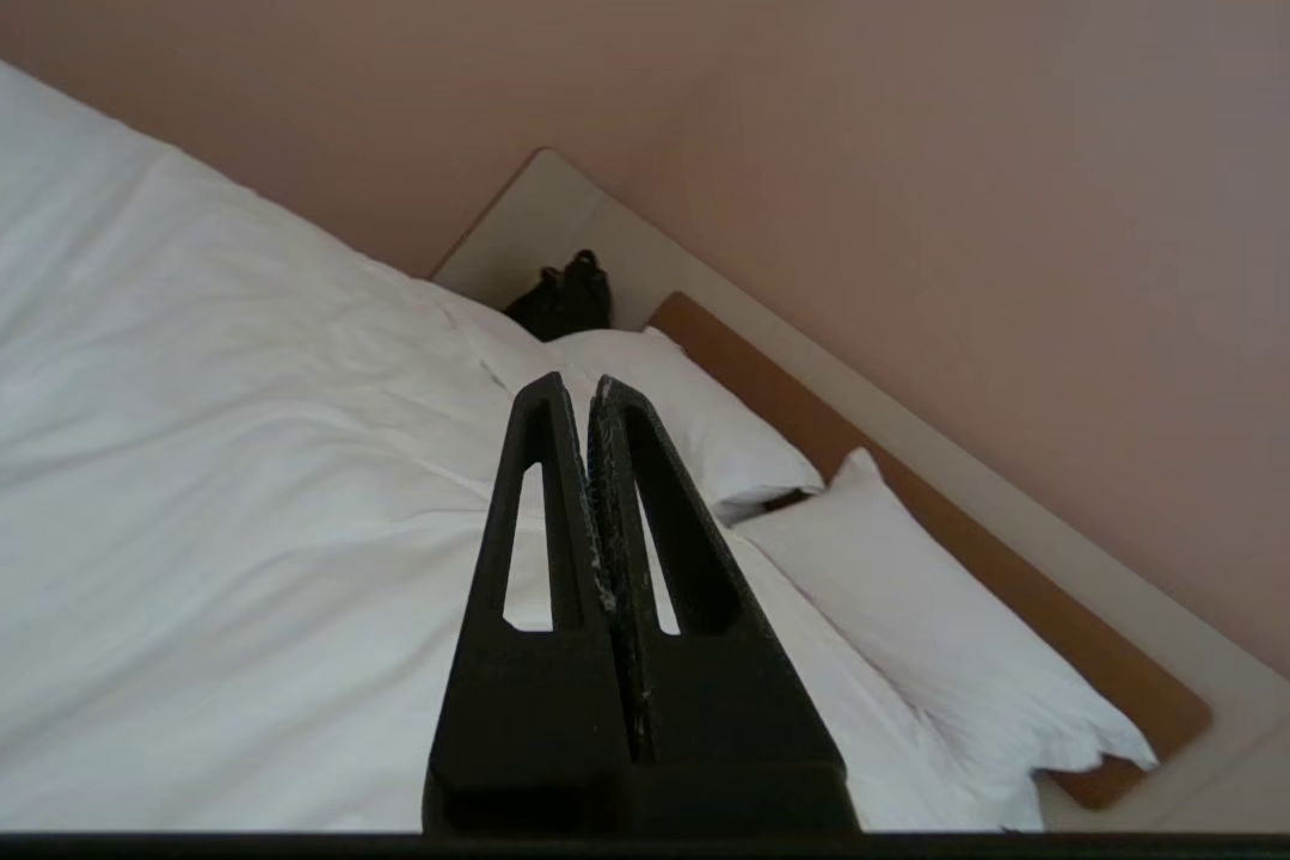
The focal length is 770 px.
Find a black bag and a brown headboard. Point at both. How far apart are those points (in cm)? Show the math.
Black bag: pixel (563, 298), depth ≈ 252.1 cm
Brown headboard: pixel (957, 526), depth ≈ 181.4 cm
Offset across the image ≈ 112.1 cm
Depth offset = 252.1 - 181.4 = 70.7 cm
Straight-line distance = √(offset across the image² + depth offset²) = √(112.1² + 70.7²) = 132.5 cm
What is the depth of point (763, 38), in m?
2.58
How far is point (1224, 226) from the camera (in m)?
1.64
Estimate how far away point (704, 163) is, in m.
2.65
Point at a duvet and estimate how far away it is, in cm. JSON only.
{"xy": [122, 418], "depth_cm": 65.6}
